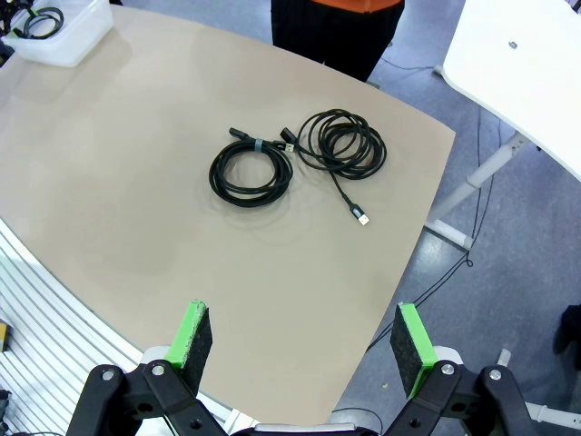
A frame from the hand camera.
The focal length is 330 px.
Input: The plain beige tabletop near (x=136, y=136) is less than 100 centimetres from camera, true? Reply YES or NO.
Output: YES
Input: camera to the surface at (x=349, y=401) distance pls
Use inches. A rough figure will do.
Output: Around 48 inches
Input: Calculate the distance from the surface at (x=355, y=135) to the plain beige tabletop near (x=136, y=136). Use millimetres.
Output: Around 392 millimetres
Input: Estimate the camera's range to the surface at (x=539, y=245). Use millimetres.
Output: Around 1421 millimetres
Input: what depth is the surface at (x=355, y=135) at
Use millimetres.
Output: Around 539 millimetres
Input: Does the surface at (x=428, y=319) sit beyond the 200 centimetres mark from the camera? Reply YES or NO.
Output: NO
